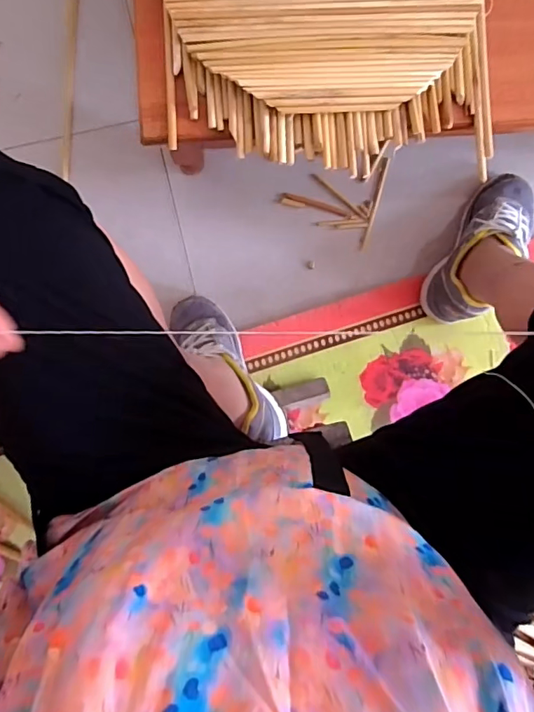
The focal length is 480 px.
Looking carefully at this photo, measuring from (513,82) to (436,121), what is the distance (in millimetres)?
99

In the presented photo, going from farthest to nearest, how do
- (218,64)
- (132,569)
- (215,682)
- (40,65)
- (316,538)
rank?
(40,65) → (218,64) → (316,538) → (132,569) → (215,682)

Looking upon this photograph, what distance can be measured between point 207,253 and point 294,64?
32.7 cm

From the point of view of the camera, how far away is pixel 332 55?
463 millimetres

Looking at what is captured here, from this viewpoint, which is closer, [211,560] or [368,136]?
[211,560]

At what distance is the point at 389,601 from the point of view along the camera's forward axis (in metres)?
0.288

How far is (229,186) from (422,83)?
32.3 cm

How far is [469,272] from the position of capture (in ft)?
2.178

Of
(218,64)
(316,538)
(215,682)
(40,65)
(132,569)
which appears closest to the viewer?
(215,682)

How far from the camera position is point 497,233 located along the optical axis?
650 millimetres

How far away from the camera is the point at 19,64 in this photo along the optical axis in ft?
2.193

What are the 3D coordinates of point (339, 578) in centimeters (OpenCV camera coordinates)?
(4.0, 12.0, 30.3)

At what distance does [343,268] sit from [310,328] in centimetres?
11.3

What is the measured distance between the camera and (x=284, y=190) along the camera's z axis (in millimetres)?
706

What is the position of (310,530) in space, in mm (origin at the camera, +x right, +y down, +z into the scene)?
(26, 103, 326)

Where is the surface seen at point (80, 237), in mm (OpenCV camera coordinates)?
(-165, -107, 410)

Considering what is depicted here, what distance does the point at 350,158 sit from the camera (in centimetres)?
48.8

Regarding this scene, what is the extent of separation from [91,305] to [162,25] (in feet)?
1.015

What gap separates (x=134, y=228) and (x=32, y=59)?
301 millimetres

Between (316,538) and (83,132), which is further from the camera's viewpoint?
(83,132)

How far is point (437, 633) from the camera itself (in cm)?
28.0

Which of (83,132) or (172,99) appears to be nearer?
(172,99)

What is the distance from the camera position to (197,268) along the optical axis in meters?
0.730
